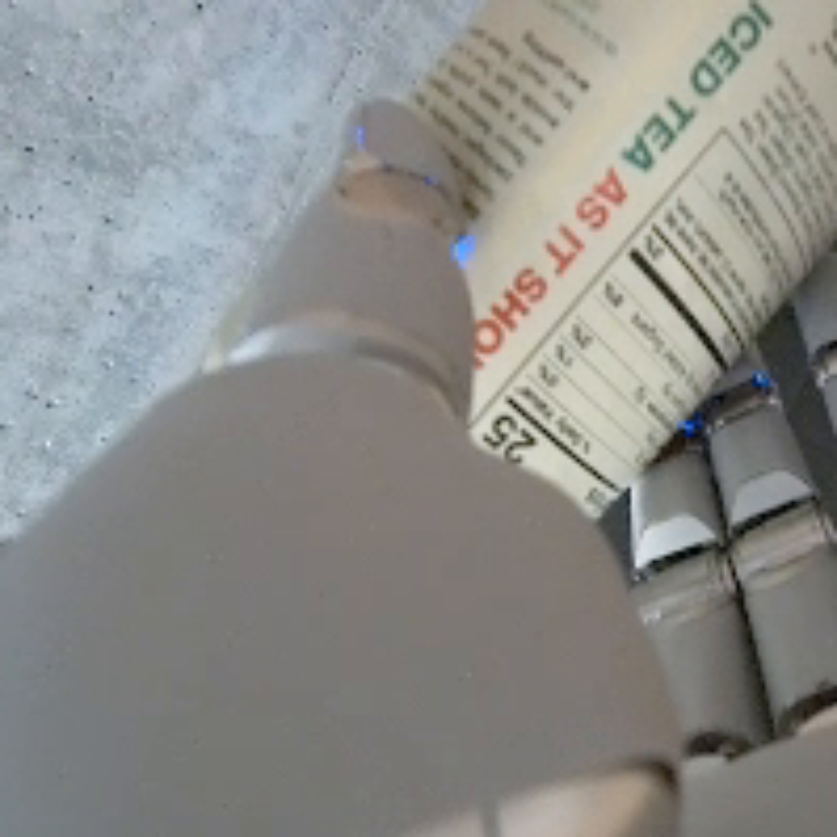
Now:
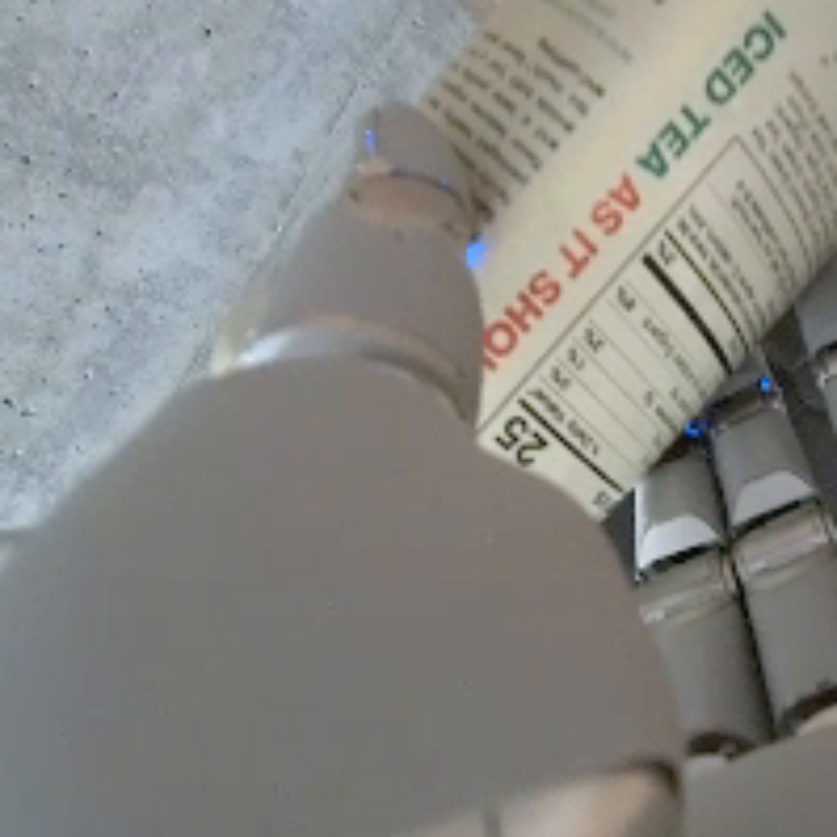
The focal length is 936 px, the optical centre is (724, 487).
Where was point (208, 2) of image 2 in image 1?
out of view
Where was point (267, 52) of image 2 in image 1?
[260, 23]
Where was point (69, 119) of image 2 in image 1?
[68, 105]
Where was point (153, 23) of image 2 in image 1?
[144, 0]
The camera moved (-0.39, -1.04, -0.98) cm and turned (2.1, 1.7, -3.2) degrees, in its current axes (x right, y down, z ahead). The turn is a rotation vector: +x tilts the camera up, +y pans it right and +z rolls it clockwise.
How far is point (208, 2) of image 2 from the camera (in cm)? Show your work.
Same point in image 1: out of view, so can't triangulate
Estimated depth ≈ 75.4 cm
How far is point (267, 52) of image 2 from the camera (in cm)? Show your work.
Same point in image 1: (260, 23)
Lens distortion: small, but non-square pixels can throw off triangulation
Estimated depth ≈ 79.7 cm
